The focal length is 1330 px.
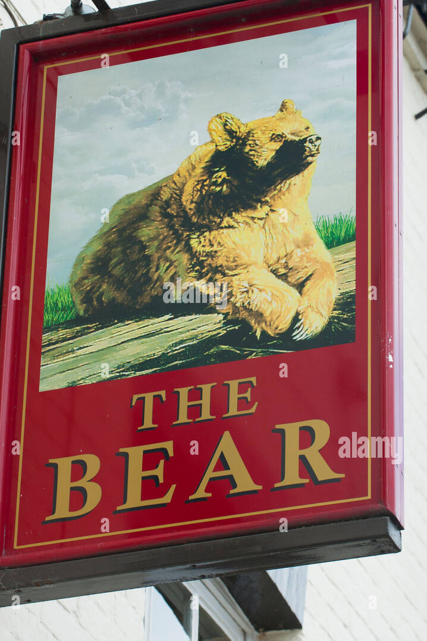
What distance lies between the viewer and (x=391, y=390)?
133 inches

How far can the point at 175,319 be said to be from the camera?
12.1ft

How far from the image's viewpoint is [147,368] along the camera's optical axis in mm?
3648

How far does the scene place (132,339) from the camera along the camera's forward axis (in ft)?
12.2

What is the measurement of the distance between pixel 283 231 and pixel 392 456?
0.77 metres

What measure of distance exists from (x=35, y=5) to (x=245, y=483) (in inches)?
86.3

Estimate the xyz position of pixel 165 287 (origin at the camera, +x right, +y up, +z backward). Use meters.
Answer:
(-0.14, 0.09, -3.76)

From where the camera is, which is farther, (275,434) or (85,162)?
(85,162)

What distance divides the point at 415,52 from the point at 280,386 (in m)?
5.88

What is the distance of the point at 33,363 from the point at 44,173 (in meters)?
0.63

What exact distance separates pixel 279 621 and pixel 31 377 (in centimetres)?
267

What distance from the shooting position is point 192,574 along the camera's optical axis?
3398mm

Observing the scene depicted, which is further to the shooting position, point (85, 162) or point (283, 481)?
point (85, 162)

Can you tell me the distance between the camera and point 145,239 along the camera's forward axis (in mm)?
3836

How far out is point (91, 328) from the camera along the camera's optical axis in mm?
3781

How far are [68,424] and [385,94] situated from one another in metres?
1.28

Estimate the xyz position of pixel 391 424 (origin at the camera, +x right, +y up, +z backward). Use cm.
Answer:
(45, -26, -336)

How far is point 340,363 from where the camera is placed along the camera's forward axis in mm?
3472

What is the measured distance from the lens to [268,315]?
3.61 metres

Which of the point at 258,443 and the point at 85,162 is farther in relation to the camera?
the point at 85,162

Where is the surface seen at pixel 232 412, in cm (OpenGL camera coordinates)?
(5, -24, -349)
